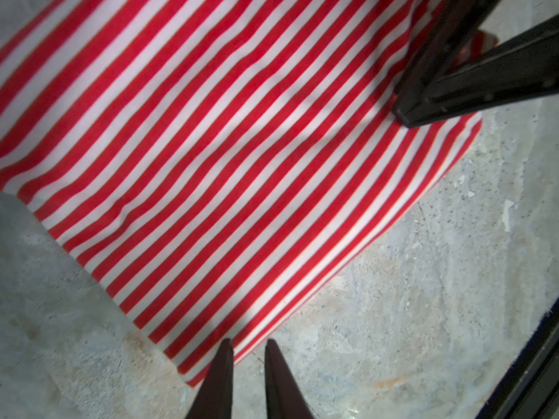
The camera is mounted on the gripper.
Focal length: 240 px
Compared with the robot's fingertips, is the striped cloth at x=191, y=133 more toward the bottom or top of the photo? The striped cloth at x=191, y=133 is nearer the top of the photo than the robot's fingertips.
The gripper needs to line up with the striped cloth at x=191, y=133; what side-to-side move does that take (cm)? I'd say 2.7 centimeters to the left.
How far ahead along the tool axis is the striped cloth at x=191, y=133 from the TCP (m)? 0.050 meters more.
